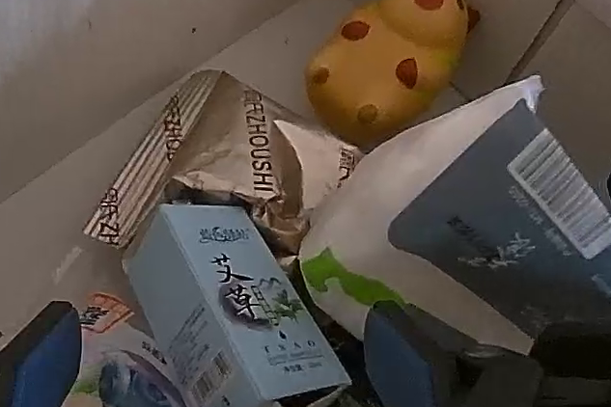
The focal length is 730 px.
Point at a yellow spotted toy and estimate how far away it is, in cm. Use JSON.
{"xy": [390, 61], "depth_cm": 26.2}
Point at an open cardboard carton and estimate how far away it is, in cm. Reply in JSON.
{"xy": [37, 40], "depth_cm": 21.0}
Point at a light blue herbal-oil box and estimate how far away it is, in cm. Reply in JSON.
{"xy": [231, 322], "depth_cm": 18.3}
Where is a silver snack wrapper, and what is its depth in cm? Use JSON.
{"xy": [251, 148], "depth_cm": 23.3}
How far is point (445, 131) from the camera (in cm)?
16.9
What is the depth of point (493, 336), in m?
0.19
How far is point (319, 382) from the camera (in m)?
0.18
